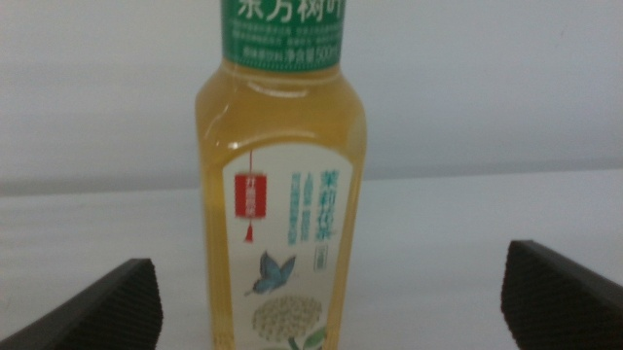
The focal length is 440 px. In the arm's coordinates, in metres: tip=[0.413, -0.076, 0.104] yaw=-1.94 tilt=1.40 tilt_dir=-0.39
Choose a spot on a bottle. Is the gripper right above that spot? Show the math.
Bottle: pixel (282, 194)
Where the gripper would land: below the picture
Offset right in the picture ~ -0.014 m
Offset up in the picture ~ 0.034 m
Picture right, in the arm's axes = (cos(yaw), sin(yaw)) = (cos(-1.94), sin(-1.94)) = (-0.361, -0.933)
Picture up, in the arm's axes = (-sin(yaw), cos(yaw)) = (0.933, -0.361)
Move = offset right * picture right + offset up * picture up = -0.014 * (-0.361, -0.933) + 0.034 * (0.933, -0.361) = (0.037, 0.001) m
New position = tip + move = (0.413, -0.076) + (0.037, 0.001) = (0.450, -0.075) m
Distance to move = sqrt(0.037**2 + 0.001**2) = 0.037 m
Lined up (within 0.02 m)? 0.037 >= 0.02, so no
